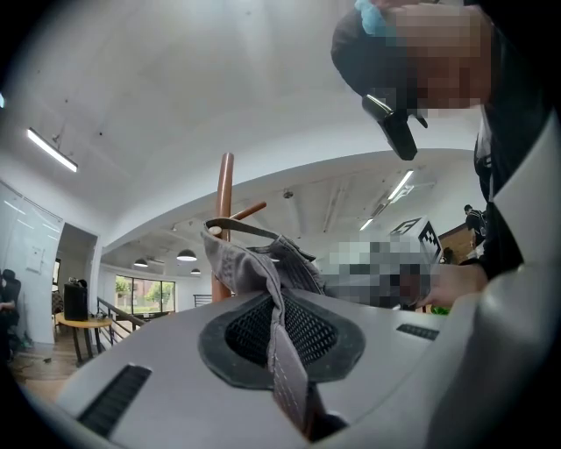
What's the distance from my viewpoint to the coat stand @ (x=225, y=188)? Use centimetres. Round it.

26 centimetres

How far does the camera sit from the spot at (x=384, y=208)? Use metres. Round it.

3.26 metres

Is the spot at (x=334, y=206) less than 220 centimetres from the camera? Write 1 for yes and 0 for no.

0

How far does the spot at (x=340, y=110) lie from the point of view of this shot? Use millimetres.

1083 millimetres

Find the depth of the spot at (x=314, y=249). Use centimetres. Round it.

602 centimetres

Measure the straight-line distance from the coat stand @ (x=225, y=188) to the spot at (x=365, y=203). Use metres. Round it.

4.93 metres

